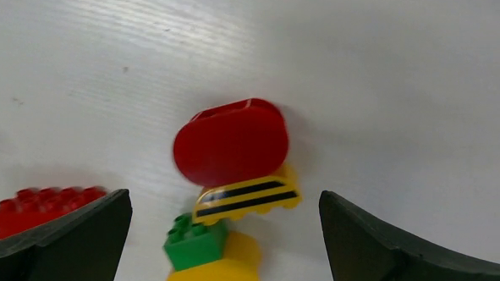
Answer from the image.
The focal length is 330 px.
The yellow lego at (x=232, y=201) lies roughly 3.7 centimeters from the fingertips.
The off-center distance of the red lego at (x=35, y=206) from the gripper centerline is 11.9 centimeters to the left.
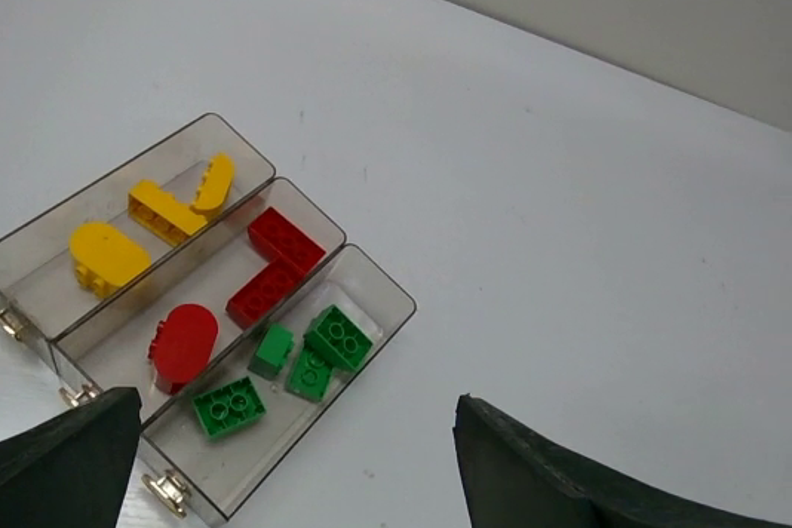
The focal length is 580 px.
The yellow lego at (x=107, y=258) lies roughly 32.5 centimeters from the fingertips.
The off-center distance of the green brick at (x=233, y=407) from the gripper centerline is 5.8 centimeters to the left.
